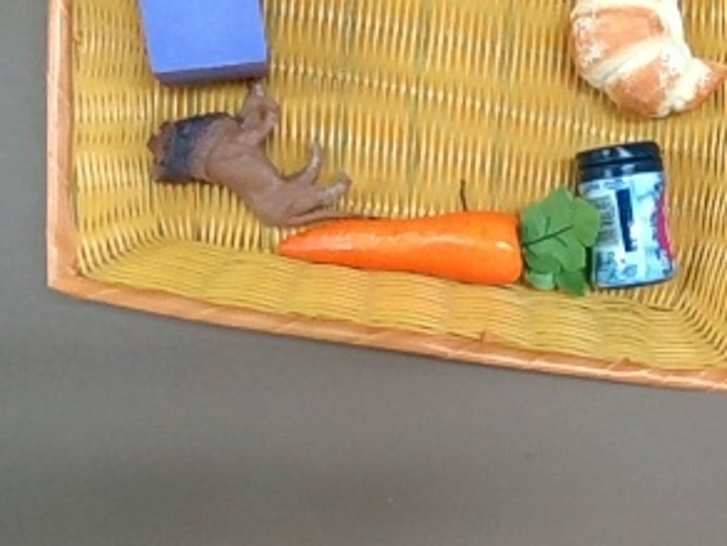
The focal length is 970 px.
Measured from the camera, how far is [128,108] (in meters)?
0.572

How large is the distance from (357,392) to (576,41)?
9.42 inches

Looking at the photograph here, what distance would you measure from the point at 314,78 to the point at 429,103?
0.068 m

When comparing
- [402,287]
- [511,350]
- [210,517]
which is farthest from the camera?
[210,517]

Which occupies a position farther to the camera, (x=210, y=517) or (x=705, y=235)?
(x=210, y=517)

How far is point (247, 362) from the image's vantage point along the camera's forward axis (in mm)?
594

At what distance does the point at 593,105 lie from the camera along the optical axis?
564 millimetres

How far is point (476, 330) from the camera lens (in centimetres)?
53.4

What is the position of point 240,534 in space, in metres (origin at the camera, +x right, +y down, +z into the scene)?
(-0.074, 0.160, 0.599)

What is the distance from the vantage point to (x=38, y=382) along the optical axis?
61.3 cm

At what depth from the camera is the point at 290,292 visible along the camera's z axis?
554 mm

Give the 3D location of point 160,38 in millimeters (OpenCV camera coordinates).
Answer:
(-100, -118, 527)

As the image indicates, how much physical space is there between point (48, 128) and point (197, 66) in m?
0.084

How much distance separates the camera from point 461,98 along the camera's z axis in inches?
22.67

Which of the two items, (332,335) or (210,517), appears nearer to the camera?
(332,335)

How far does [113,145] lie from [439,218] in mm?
182

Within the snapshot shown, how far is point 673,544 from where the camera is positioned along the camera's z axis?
1.852ft

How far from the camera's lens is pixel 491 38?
0.571m

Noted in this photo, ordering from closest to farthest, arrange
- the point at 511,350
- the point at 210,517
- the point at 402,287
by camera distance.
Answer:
the point at 511,350, the point at 402,287, the point at 210,517

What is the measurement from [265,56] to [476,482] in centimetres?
27.1

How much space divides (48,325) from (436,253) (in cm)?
23.8

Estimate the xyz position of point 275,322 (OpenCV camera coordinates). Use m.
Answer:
(-0.046, 0.028, 0.538)

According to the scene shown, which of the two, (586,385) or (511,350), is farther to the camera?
(586,385)
